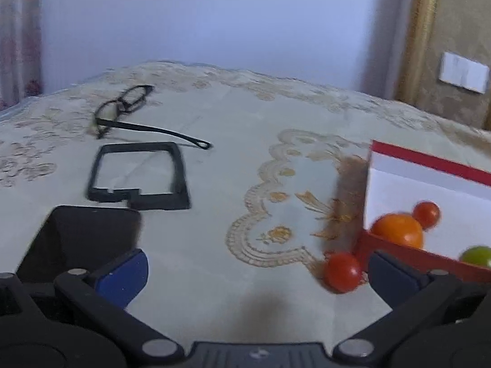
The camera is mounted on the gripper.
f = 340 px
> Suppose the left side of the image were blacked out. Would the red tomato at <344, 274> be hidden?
no
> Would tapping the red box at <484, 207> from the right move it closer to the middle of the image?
yes
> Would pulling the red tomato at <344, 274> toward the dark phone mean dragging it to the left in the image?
yes
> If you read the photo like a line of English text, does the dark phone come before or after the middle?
before
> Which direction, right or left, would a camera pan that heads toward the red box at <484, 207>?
right
